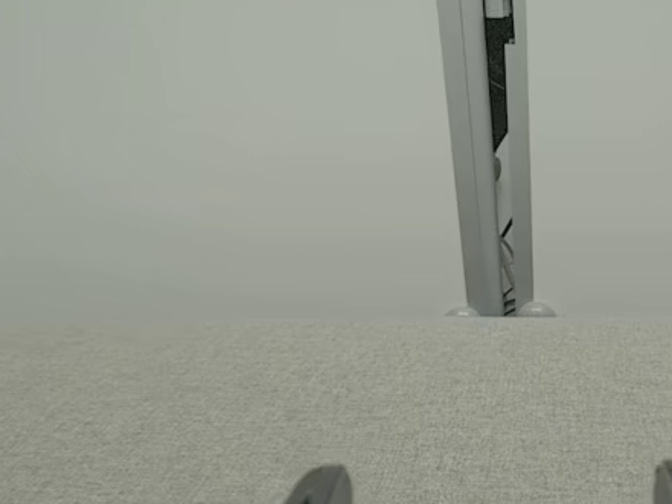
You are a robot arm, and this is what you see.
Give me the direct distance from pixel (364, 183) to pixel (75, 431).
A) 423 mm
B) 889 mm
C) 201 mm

A) 423 mm

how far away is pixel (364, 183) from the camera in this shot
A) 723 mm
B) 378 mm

A) 723 mm

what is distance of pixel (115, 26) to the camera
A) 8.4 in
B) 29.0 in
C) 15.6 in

B) 29.0 in

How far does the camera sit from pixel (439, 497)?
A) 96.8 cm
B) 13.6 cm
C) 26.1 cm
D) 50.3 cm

C) 26.1 cm

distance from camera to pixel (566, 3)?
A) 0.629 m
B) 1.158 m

A) 0.629 m

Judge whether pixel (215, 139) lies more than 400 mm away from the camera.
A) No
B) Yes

B) Yes

